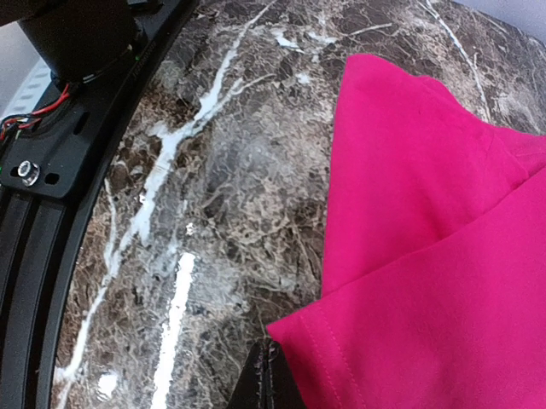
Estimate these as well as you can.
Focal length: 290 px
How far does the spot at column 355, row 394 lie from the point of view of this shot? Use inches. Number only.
3.4
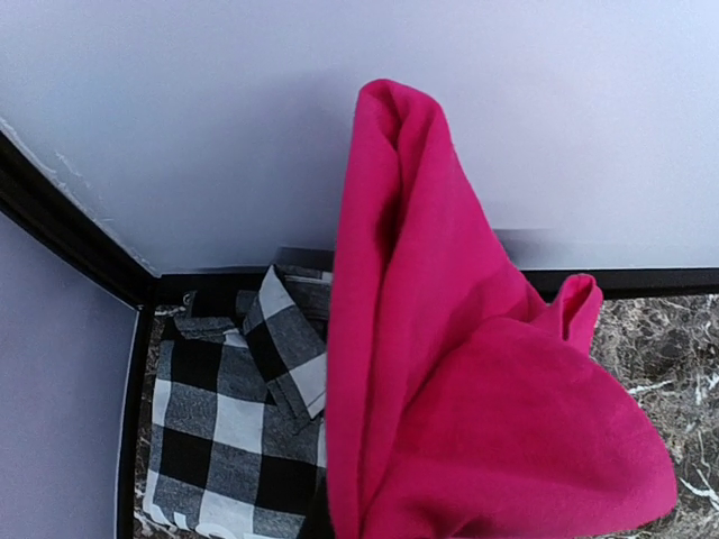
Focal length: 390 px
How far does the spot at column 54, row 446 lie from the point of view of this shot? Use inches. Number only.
8.7
